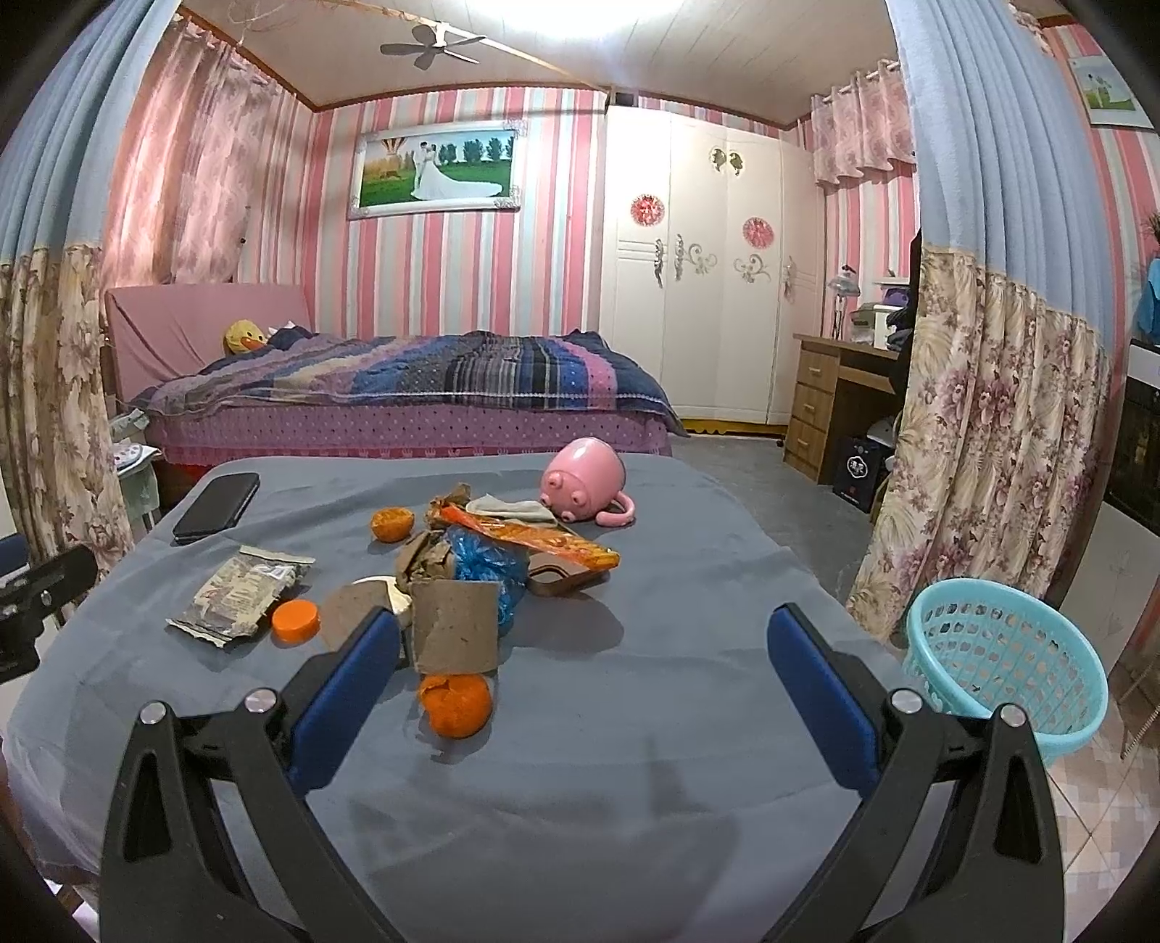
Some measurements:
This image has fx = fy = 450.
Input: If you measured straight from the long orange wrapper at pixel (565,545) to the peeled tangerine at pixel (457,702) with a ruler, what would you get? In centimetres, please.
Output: 14.4 centimetres
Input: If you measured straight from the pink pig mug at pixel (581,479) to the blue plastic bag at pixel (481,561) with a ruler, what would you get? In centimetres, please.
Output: 16.3 centimetres
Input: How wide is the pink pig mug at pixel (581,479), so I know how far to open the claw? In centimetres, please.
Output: 9.2 centimetres
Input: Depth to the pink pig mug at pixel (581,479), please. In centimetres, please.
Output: 45.1 centimetres
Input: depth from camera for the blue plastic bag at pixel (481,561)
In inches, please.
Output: 12.5 inches
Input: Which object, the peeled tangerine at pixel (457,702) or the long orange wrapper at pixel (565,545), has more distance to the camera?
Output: the long orange wrapper
